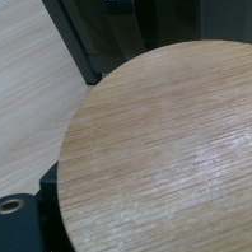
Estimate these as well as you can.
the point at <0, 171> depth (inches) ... 8.3
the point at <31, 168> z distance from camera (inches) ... 8.1
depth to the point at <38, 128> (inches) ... 8.9
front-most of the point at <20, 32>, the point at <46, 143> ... point at <46, 143>
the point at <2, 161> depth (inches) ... 8.5
